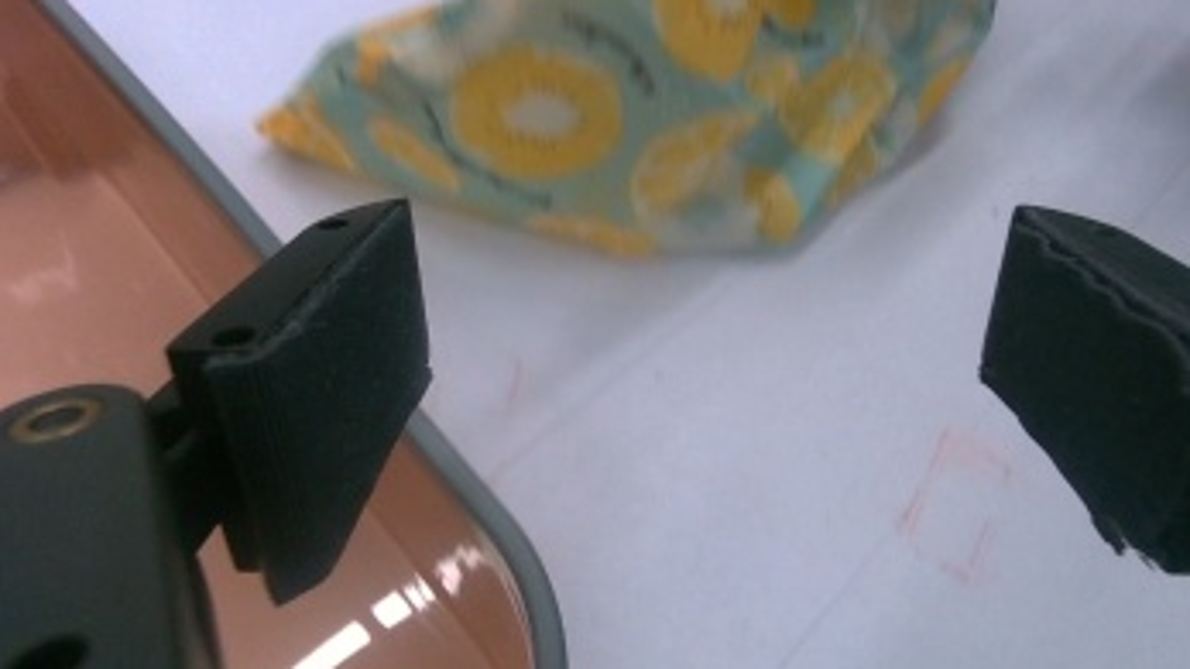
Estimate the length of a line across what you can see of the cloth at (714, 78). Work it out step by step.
Actual size ≈ 24.8 cm
Opposite edges: (306, 78), (958, 78)
Apparent size = 958 − 306 = 652 px
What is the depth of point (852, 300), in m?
0.267
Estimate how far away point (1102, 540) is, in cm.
22.6
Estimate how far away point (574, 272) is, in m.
0.256
